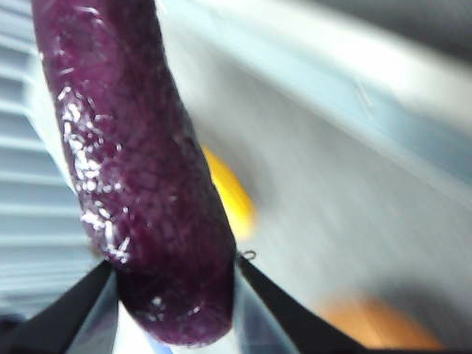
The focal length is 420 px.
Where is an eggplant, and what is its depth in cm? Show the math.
Position in the image: (134, 168)
Endpoints: (69, 168), (192, 127)
Size in the image = sqrt((192 - 69)**2 + (168 - 127)**2) = 130 px
True size ~ 3.5 cm
Depth = focal length * true size / size in the image = 420 * 3.5 / 130 = 11.3 cm
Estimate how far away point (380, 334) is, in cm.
19.2
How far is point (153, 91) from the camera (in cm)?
10.7
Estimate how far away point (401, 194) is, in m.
0.232
